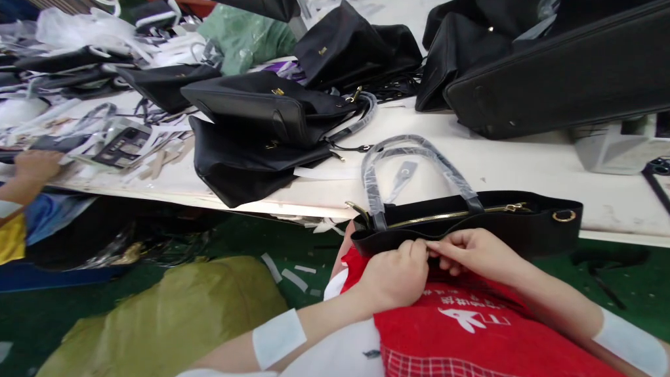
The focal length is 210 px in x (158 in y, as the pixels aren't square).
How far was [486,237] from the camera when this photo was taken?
25.4 centimetres

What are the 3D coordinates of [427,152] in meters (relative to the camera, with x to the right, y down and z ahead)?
(0.193, -0.099, 0.395)

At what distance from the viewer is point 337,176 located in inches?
18.60

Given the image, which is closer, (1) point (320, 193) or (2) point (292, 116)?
(2) point (292, 116)

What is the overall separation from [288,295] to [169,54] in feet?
5.458

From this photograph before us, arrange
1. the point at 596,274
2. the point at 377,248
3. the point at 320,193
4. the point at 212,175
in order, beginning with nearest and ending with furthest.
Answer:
the point at 377,248 → the point at 212,175 → the point at 320,193 → the point at 596,274

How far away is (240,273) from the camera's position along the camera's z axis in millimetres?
994

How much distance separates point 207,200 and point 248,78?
45.9cm

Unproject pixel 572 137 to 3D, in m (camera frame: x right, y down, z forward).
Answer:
(0.484, -0.136, 0.343)

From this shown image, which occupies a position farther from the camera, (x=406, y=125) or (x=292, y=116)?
(x=406, y=125)

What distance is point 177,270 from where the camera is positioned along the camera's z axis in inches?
37.85

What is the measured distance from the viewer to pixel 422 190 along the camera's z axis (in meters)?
0.385

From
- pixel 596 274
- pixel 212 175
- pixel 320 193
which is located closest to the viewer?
pixel 212 175

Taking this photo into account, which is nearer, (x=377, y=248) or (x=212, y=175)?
(x=377, y=248)

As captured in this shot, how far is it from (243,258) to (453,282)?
103.7cm

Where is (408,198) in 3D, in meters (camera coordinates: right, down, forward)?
(0.144, 0.024, 0.382)

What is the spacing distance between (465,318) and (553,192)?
1.067 ft

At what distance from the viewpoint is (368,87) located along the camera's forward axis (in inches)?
23.54

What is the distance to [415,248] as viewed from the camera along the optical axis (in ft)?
0.940

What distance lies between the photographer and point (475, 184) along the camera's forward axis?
1.201 ft

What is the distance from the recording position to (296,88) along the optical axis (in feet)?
1.942

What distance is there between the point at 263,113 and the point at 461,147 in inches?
16.94

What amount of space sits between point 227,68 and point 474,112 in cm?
94.8
